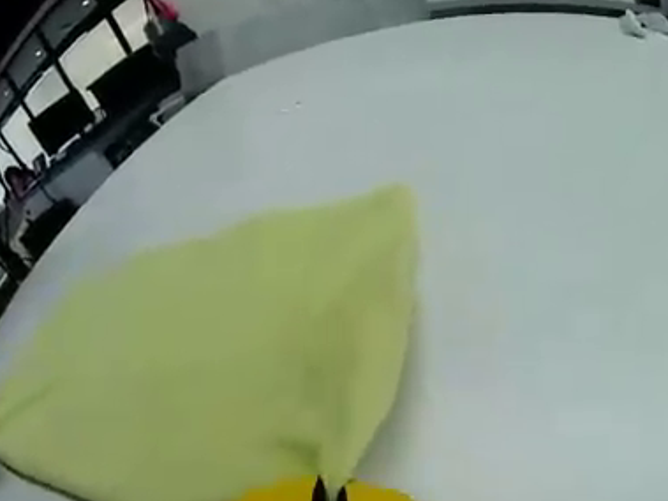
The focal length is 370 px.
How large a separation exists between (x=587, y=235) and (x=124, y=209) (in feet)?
1.790

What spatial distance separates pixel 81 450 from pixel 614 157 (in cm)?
42.6

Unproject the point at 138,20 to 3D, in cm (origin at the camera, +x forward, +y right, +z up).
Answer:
(275.4, -183.2, 233.9)

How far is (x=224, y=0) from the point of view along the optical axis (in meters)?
2.075

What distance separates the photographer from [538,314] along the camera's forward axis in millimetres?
157

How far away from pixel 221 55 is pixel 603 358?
2343 mm

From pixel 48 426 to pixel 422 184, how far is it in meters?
0.331

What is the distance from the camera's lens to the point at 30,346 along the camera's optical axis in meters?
0.287

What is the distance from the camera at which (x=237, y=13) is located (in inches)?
84.22

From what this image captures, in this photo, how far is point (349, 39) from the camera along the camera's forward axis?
0.907 m

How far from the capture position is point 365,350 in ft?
0.520

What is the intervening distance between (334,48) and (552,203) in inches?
32.33

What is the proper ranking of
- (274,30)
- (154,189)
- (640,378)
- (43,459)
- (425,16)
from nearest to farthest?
(640,378) → (43,459) → (154,189) → (274,30) → (425,16)

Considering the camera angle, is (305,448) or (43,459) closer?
(305,448)

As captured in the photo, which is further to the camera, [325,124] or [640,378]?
[325,124]

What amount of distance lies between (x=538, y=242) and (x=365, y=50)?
0.681 meters

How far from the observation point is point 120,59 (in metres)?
3.031

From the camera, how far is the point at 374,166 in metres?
0.306

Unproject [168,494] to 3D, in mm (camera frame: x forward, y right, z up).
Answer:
(130, -76, -109)

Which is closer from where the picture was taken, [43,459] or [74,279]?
[43,459]

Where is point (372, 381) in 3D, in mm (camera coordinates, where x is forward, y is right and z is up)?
(147, 16, -54)

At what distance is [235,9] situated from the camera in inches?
83.55

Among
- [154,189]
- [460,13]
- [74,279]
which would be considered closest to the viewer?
[74,279]
